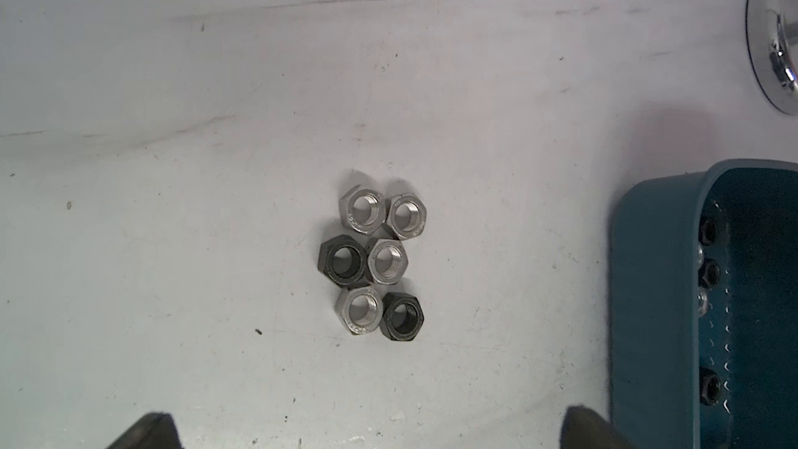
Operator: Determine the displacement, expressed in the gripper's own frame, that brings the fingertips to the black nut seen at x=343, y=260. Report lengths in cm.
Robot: Left: 0.5 cm; down: 4.4 cm; forward: 12.3 cm
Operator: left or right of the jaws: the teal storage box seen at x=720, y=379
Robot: Right
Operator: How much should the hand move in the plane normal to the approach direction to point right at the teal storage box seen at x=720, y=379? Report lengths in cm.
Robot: Right: 30.2 cm; down: 19.1 cm
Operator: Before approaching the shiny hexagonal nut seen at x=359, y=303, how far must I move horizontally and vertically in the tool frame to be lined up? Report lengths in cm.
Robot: Right: 0.4 cm; down: 6.6 cm
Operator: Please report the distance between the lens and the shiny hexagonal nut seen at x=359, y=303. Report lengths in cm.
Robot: Roughly 22.8 cm
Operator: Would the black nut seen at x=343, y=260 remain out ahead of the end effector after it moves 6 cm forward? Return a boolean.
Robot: True
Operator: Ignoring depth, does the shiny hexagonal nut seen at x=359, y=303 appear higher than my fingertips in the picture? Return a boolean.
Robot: True
